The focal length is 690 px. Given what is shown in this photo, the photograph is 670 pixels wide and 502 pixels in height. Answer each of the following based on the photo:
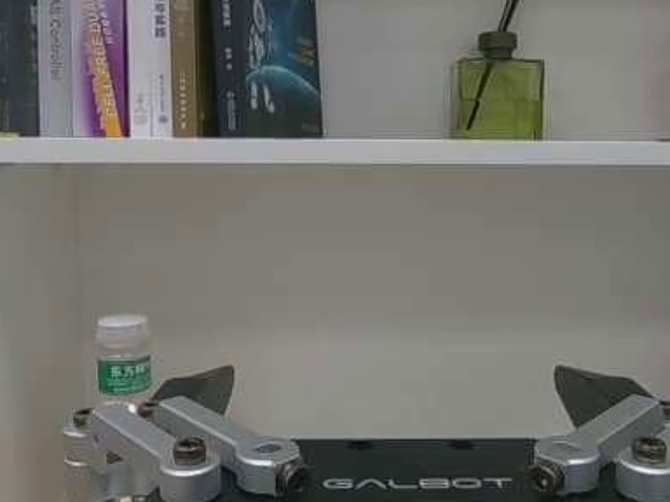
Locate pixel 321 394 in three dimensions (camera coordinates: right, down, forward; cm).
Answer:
(-1.4, 16.1, 78.0)

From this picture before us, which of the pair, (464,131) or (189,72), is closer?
(189,72)

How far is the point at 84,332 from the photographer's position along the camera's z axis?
76.0cm

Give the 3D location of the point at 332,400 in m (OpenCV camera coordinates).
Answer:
(-0.002, 0.168, 0.781)

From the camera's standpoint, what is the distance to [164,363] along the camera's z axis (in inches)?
30.24

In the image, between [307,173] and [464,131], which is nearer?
[307,173]

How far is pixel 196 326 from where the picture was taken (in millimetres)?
763

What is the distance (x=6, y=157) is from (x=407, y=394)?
0.487 meters

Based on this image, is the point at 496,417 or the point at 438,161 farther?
the point at 496,417

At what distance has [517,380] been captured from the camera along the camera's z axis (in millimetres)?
788

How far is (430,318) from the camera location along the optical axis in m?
0.773

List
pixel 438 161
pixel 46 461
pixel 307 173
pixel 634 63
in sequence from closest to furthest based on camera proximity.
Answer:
pixel 438 161 < pixel 307 173 < pixel 46 461 < pixel 634 63

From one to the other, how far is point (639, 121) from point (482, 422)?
38.7 cm

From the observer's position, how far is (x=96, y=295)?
2.471ft

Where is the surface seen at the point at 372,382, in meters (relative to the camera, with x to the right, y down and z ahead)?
(0.043, 0.148, 0.780)

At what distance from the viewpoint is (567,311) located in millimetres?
779

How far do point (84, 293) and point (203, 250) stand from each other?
0.135 m

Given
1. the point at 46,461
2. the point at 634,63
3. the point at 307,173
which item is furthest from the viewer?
the point at 634,63

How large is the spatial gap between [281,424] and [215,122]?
0.375 m

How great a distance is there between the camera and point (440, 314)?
2.536ft

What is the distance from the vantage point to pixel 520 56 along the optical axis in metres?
0.740

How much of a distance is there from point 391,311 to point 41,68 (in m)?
0.427

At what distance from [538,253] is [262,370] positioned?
33.5 centimetres
